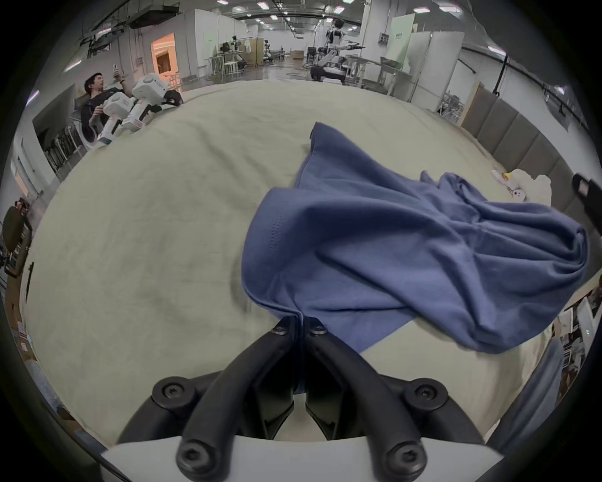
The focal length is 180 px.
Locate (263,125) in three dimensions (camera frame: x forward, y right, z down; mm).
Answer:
(293, -74, -225)

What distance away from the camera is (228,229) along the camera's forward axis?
0.167 metres

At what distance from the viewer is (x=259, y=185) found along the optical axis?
201 millimetres

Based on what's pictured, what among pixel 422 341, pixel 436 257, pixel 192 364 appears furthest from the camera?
pixel 436 257

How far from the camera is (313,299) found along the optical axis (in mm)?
137

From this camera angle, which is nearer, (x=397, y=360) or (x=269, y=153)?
(x=397, y=360)

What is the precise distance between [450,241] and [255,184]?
243 mm

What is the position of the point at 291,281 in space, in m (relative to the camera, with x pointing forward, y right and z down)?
(0.144, -0.008, 0.033)

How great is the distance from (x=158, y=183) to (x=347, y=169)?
26.9cm

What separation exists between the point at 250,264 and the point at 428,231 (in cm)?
18.5

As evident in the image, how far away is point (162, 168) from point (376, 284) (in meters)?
0.338

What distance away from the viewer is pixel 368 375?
2.10 inches

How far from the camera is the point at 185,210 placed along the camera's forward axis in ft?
0.574

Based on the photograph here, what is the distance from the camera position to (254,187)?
198 mm

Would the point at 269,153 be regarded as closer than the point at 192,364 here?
No

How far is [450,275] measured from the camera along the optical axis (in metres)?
0.148

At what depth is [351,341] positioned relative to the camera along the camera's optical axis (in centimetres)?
12.6

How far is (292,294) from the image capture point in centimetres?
13.8

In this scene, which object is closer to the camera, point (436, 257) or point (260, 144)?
point (436, 257)

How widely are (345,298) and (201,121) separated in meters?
0.459

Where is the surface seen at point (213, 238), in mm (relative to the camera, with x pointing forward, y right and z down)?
(160, -85, -3)

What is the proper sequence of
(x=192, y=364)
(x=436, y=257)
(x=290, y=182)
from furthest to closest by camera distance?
(x=290, y=182)
(x=436, y=257)
(x=192, y=364)

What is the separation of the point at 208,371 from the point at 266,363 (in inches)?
3.38
